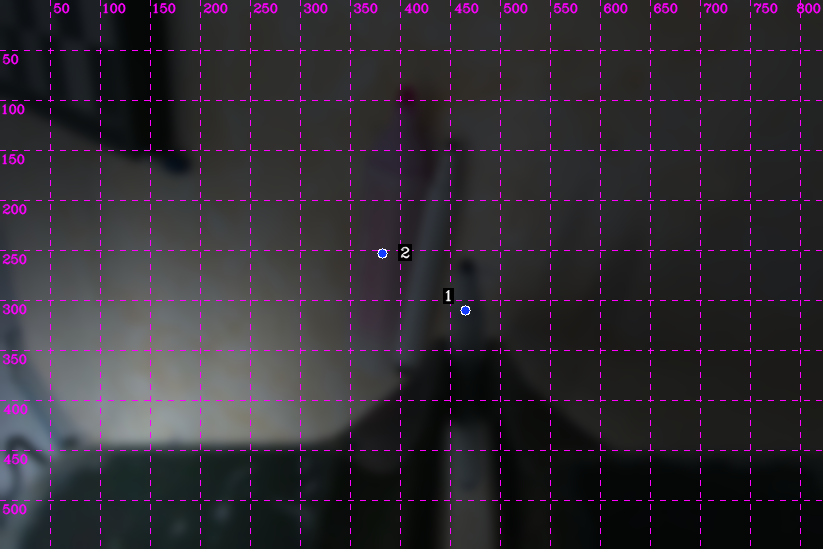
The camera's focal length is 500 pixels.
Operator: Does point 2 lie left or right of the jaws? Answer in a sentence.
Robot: To line up with point 2, the gripper must shift left.
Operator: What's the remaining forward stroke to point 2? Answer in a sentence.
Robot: Looking down the gripper's axis, the fingertips are behind point 2 by 0.033 m.
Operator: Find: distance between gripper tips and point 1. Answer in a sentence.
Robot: The gap between the jaw tips and point 1 is about 0.030 m.
